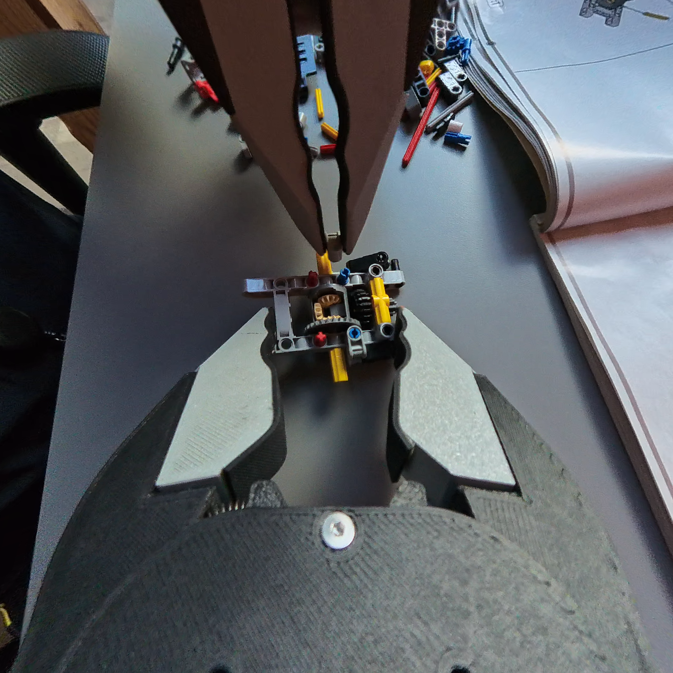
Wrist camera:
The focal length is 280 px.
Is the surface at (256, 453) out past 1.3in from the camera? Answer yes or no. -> yes
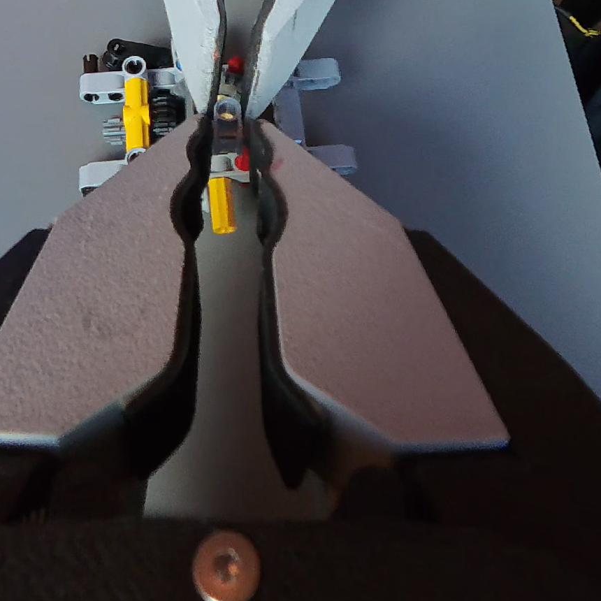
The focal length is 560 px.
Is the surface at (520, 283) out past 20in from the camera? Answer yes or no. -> no
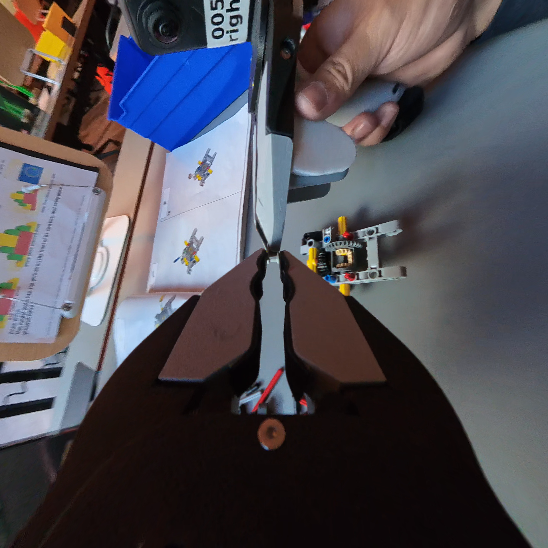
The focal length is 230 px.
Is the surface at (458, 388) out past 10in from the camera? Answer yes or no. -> no
